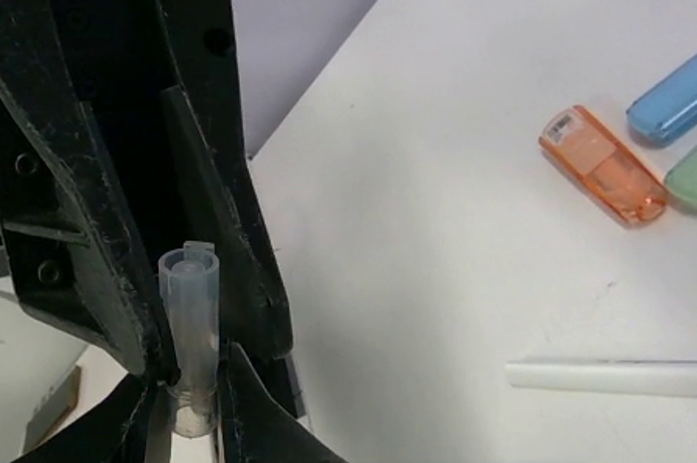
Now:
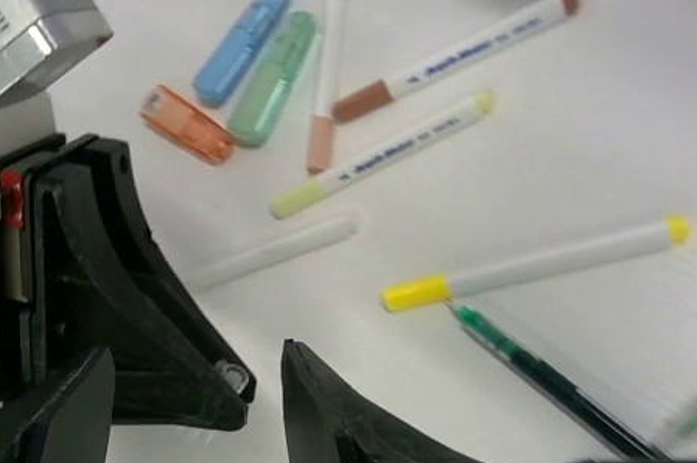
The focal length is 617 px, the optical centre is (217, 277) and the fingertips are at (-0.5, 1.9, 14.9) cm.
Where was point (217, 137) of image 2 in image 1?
[643, 190]
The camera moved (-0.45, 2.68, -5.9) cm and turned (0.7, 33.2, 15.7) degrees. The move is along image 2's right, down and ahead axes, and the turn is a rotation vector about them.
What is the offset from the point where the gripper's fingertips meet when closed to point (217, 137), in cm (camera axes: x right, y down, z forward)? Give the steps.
Same point in image 1: (643, 190)
Lens distortion: small
With the camera's turn undone = (643, 190) rotated by (-0.7, -33.2, -15.7) degrees = (206, 163)
Disparity in y = 163 - 137 = 26 px
Pixels from centre = 163 - 277 = -114 px
Depth = (focal length · move down - pixels from centre · move ahead) / disparity = (617 · 2.68 - (-114) · (-5.9)) / 26 = (1653.56 - 672.6) / 26 = 980.96 / 26 = 37.7 cm
Right of the camera = (x - centre x) · depth / focal length = (217 - 217) · 37.7 / 617 = 0.0 cm
Down from the camera = (y - centre y) · depth / focal length = (137 - 277) · 37.7 / 617 = -8.6 cm
From the fingertips = (right, down, depth) - fingertips = (0.0, -8.6, 37.7) - (-0.5, 1.9, 14.9) = (0.5, -10.5, 22.8) cm
Would closing now pinch that exact spot? no
